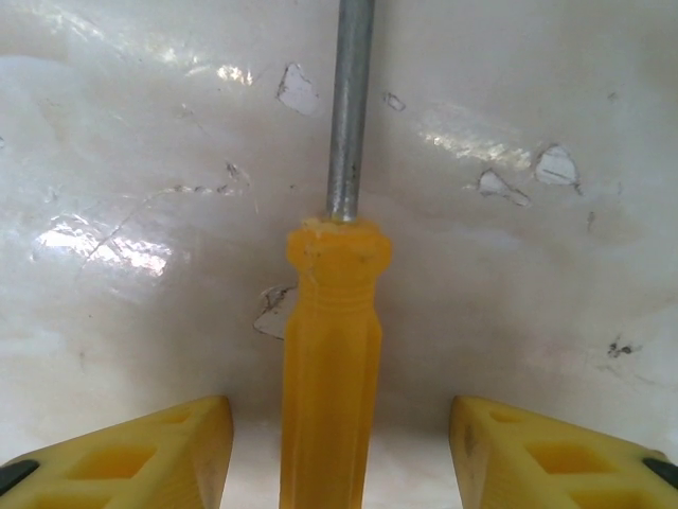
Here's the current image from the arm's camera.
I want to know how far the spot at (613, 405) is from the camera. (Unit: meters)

~0.094 m

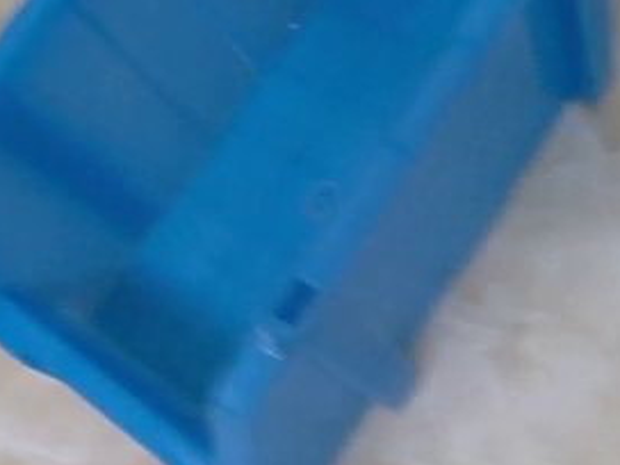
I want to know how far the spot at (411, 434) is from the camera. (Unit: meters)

~0.319 m

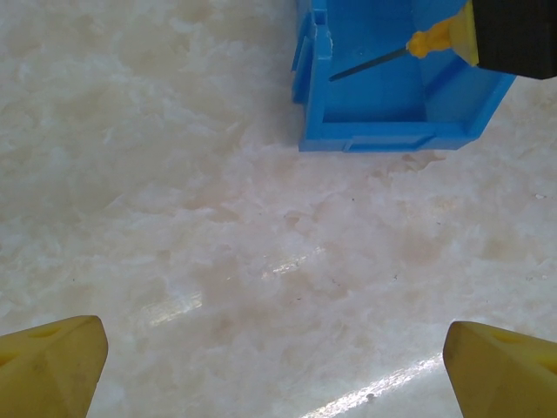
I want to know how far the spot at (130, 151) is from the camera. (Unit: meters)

~0.324 m

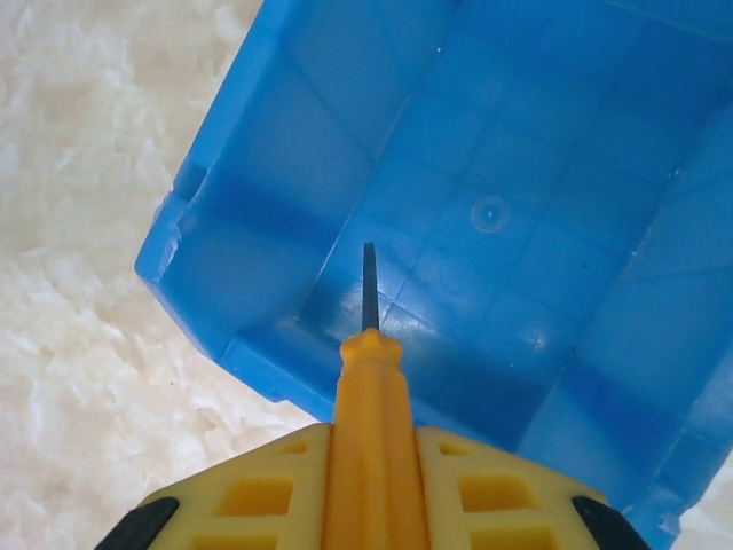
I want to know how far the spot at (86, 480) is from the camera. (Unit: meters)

~0.274 m

